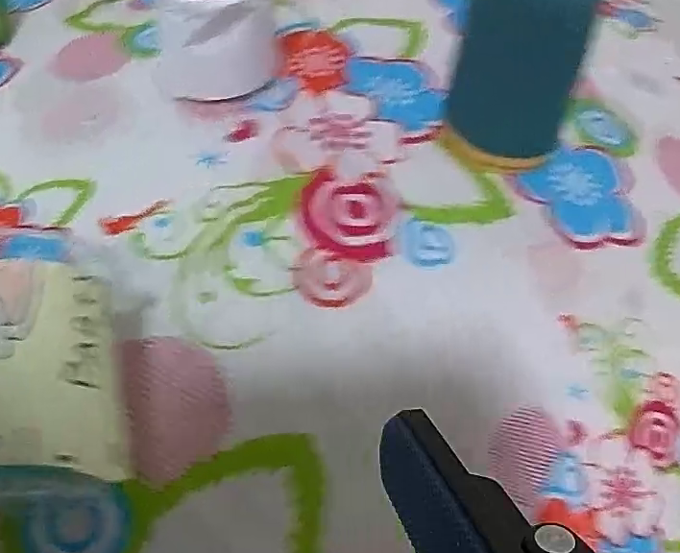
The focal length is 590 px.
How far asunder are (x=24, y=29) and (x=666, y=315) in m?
0.420

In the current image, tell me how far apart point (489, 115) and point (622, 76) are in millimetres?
182

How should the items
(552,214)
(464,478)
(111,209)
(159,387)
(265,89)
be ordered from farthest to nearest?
(265,89)
(552,214)
(111,209)
(159,387)
(464,478)

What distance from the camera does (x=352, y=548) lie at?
0.177m

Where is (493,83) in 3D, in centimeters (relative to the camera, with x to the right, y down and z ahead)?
(7.4, -8.6, 25.6)

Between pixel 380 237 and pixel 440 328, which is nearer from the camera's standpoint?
pixel 440 328

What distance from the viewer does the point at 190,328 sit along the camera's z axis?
21.7 centimetres

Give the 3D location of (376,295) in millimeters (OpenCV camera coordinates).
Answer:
(15, 7, 236)

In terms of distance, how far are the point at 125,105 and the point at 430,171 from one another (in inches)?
6.42

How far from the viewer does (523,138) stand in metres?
0.272

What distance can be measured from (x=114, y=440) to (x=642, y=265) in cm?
24.7

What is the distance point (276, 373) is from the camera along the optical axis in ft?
0.693

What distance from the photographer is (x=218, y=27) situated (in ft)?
0.841

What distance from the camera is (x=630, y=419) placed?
21.7 cm

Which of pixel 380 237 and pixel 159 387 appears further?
pixel 380 237

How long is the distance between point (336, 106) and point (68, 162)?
0.142 meters

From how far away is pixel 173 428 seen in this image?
19.3 centimetres

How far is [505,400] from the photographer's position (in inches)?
8.50

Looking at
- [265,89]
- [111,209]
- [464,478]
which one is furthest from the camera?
[265,89]

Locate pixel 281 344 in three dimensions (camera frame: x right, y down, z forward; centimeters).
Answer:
(-2.1, 2.5, 21.8)

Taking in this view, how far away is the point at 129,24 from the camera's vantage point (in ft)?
1.125

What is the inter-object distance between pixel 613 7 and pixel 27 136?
0.479 m

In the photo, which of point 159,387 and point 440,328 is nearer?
point 159,387
